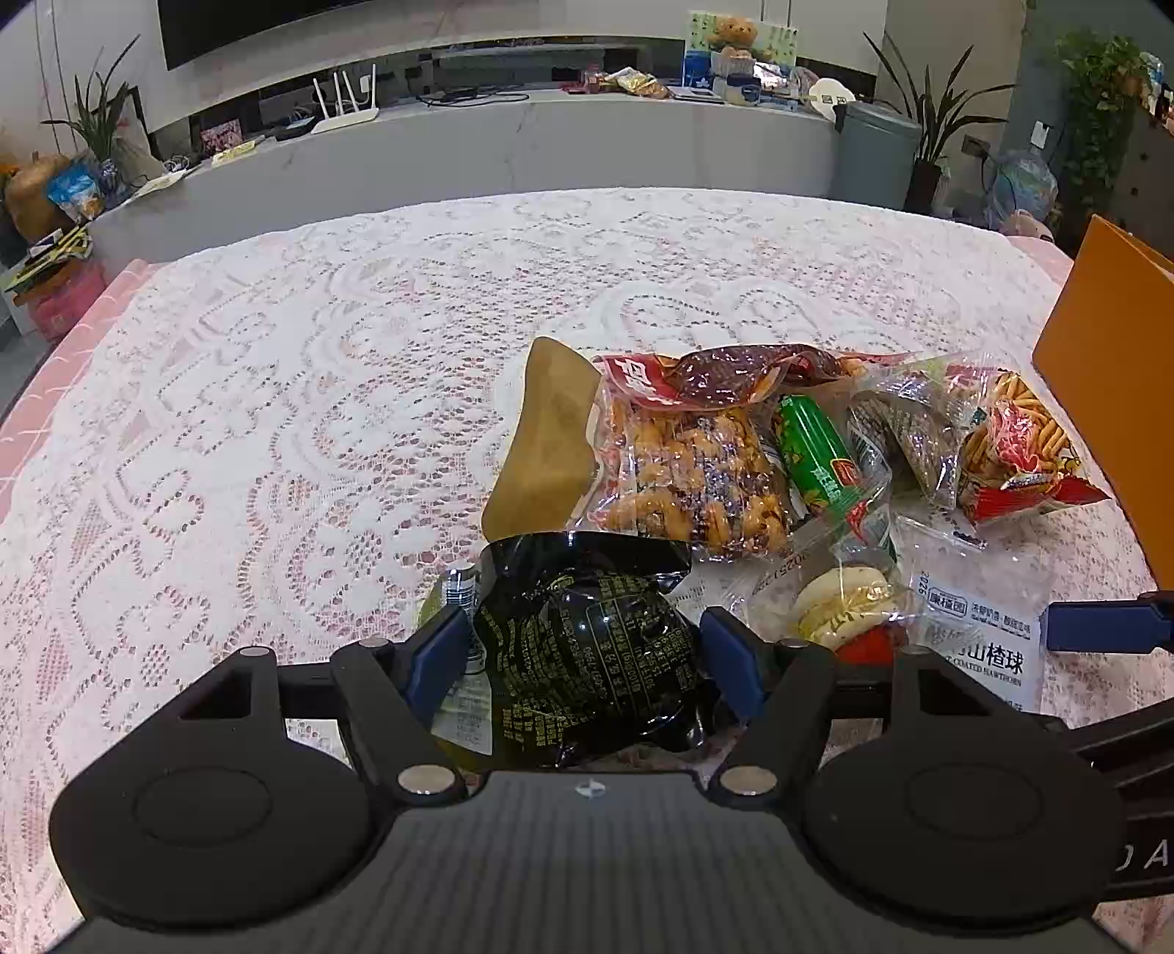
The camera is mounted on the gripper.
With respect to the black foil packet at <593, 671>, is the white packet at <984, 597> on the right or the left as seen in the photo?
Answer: right
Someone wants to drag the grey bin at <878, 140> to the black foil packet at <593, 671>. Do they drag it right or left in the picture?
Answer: left
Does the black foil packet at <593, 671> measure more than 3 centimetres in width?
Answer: yes
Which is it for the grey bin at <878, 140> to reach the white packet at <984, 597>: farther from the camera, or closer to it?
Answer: closer
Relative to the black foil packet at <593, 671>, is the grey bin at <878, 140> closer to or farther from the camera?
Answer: farther
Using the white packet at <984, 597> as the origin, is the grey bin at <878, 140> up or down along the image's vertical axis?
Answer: up
